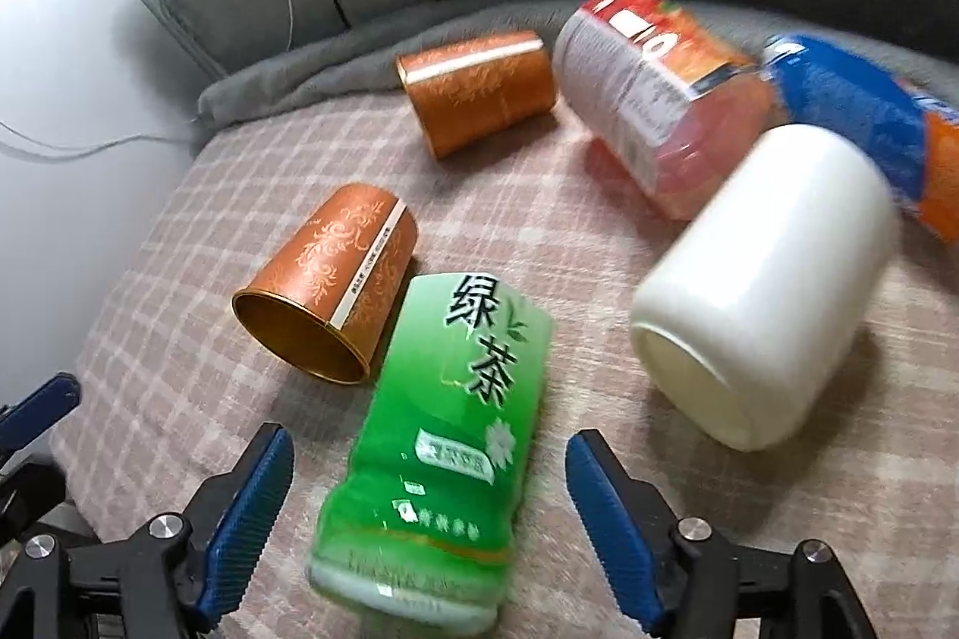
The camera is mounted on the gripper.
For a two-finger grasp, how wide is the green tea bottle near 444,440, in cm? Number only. 5
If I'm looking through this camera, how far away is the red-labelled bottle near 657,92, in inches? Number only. 6
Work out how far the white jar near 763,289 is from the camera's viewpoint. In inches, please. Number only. 4
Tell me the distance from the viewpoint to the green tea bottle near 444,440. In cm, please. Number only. 13
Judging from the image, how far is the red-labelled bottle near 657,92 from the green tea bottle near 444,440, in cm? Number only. 14
